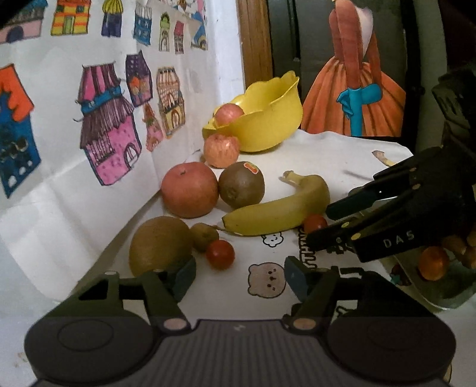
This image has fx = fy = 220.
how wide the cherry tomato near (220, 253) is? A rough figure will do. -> Maybe 1in.
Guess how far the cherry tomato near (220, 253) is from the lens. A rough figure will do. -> Depth: 7in.
